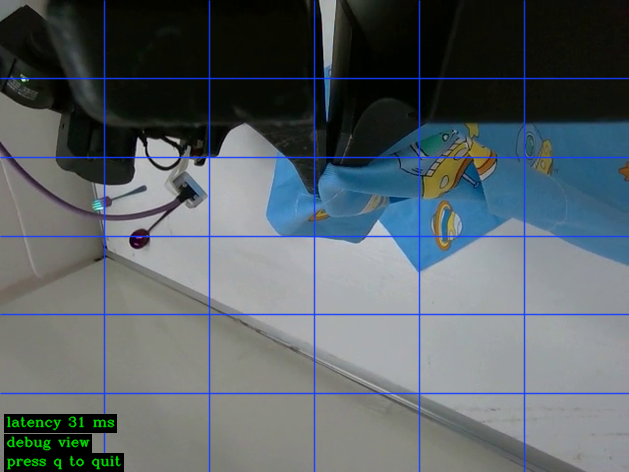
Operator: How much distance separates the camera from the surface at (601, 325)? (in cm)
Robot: 40.1 cm, roughly.
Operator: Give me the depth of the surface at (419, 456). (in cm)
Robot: 51.4 cm, roughly.
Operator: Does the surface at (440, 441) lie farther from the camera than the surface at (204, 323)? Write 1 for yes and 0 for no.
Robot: 0
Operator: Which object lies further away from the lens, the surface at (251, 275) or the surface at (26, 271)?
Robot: It's the surface at (26, 271).
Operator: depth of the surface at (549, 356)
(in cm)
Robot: Its depth is about 44.0 cm.
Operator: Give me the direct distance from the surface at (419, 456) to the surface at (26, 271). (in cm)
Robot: I'd say 89.9 cm.
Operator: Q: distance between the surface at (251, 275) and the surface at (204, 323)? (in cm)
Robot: About 16.8 cm, straight-line.
